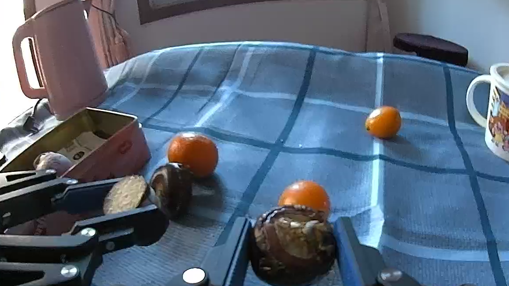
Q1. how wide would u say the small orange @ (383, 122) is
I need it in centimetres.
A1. 3.7 cm.

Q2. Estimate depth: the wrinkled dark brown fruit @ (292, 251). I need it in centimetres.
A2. 10.1 cm.

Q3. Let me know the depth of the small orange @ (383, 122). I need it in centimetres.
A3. 27.4 cm.

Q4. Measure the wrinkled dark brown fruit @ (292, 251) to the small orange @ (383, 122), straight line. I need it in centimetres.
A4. 21.2 cm.

